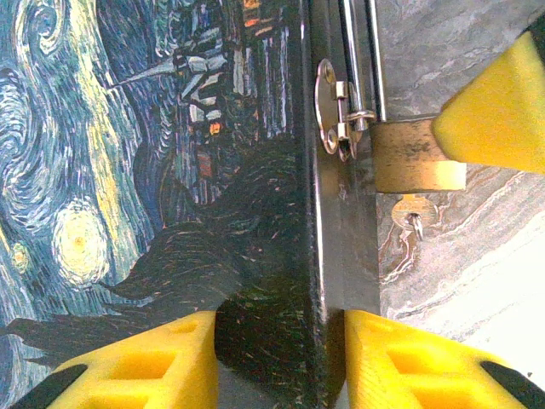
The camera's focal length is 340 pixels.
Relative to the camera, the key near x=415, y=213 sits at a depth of 14 cm.
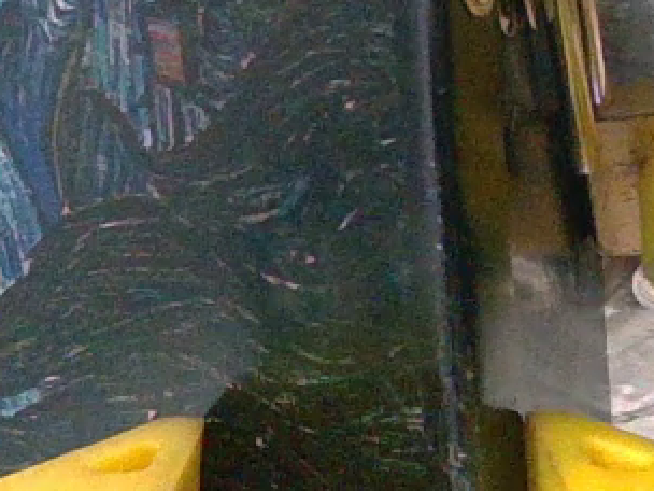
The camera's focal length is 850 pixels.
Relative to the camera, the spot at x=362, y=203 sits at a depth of 8 cm.
